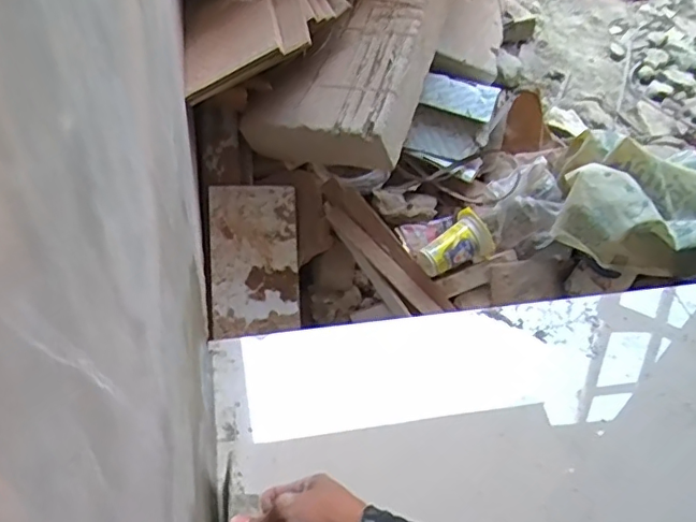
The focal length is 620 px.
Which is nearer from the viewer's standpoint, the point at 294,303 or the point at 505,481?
the point at 505,481

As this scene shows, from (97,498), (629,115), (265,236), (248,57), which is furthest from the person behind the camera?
(629,115)

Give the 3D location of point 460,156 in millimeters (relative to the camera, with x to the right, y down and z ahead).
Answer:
(162, -151, 890)

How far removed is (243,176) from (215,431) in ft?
1.133

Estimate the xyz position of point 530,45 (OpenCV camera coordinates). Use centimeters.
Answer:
(31.7, -37.4, 107.2)

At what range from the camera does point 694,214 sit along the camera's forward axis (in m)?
0.870

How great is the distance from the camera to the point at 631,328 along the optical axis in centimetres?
74.2

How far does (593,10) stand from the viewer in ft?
3.870

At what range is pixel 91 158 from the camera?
0.249 m

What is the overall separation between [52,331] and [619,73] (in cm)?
114.2

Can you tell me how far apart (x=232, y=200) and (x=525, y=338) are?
40.9cm

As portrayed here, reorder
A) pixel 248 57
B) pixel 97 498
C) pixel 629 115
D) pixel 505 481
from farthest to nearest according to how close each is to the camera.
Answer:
pixel 629 115 → pixel 248 57 → pixel 505 481 → pixel 97 498

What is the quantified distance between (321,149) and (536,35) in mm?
544

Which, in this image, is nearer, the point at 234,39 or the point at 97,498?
the point at 97,498

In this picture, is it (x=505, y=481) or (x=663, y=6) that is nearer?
(x=505, y=481)

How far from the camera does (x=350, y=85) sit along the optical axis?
74.9 centimetres

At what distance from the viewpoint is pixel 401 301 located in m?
0.836

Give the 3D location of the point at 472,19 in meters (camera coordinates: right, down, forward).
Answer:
(0.186, -0.361, 0.924)

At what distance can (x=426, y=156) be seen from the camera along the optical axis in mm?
890

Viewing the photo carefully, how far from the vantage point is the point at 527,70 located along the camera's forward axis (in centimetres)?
105.1

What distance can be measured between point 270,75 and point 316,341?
0.338 m

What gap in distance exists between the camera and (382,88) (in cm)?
72.9

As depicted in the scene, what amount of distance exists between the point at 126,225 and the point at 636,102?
1049 mm
